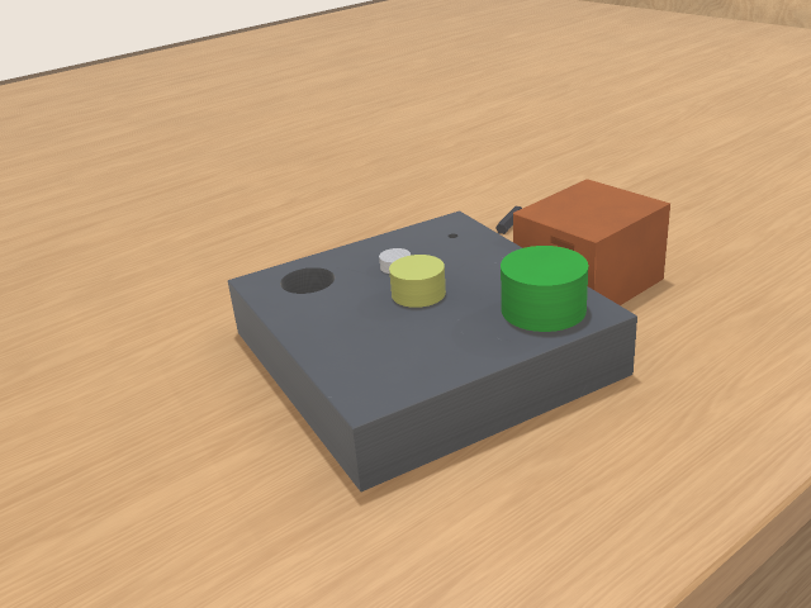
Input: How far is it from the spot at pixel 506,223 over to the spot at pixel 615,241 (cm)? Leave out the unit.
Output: 13.7
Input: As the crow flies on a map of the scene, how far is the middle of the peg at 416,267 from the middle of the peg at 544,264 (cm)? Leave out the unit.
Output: 7.1
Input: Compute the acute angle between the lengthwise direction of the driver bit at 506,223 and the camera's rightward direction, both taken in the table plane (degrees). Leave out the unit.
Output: 62
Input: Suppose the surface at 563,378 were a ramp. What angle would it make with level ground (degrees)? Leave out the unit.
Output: 90
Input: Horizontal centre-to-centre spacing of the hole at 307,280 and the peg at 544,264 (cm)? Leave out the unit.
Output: 14.1
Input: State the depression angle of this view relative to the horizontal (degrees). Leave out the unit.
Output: 30
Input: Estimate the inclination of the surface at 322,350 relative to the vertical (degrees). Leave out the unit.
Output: 90
